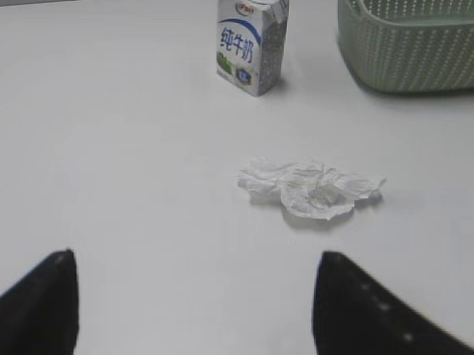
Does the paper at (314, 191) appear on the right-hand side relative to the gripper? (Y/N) Y
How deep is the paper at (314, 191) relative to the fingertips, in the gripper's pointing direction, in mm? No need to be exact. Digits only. 285
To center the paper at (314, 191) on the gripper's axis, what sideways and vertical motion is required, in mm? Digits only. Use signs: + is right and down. [106, 103]
